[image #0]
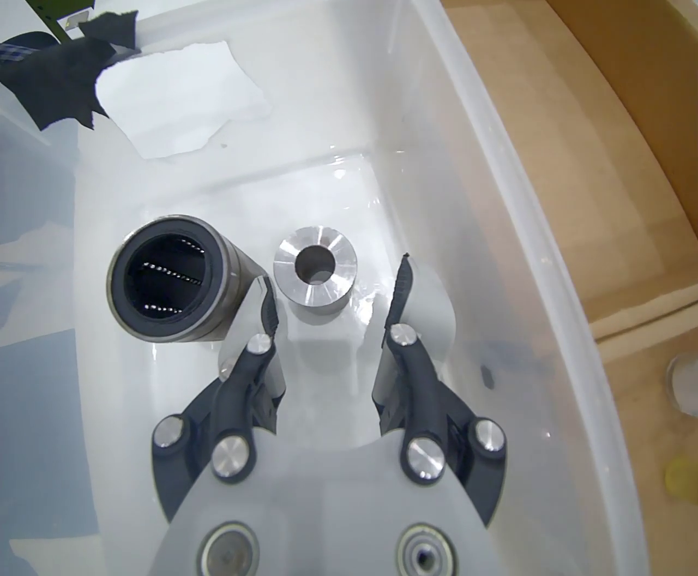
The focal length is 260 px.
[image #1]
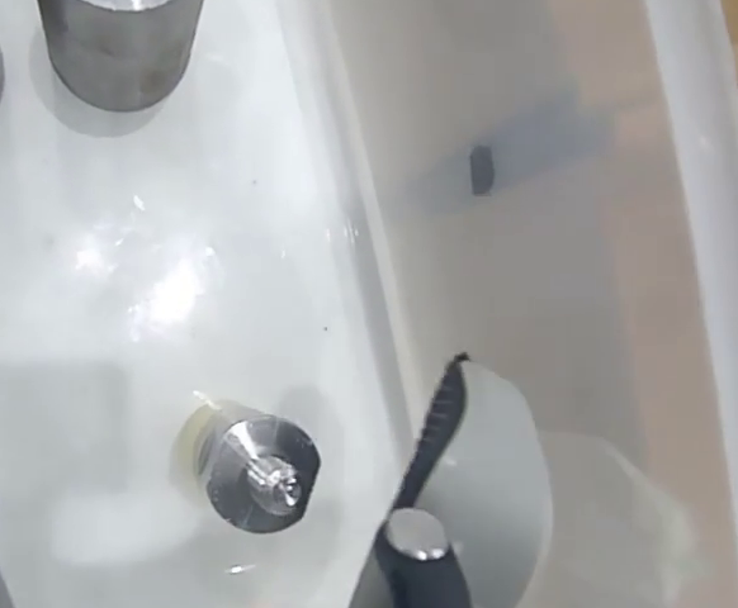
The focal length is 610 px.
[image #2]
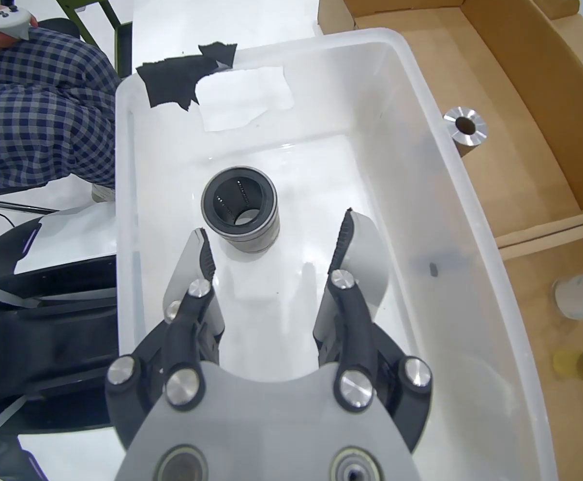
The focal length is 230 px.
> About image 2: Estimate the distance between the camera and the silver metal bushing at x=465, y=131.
19.0 cm
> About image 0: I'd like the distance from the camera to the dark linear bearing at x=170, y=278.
12.6 cm
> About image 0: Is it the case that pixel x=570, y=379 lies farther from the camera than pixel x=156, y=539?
nope
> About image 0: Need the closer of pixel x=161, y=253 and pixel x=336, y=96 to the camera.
pixel x=161, y=253
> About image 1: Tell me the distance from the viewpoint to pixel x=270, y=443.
12.2 cm
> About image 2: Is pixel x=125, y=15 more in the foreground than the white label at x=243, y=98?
nope
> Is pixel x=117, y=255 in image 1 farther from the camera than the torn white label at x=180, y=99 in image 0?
yep
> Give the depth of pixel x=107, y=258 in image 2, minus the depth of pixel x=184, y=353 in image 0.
28.0 cm
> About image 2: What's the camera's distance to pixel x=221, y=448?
4.9 cm
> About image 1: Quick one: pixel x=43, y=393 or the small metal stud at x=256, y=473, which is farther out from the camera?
pixel x=43, y=393
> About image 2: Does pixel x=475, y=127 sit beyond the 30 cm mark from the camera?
nope
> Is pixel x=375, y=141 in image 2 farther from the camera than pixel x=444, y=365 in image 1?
yep
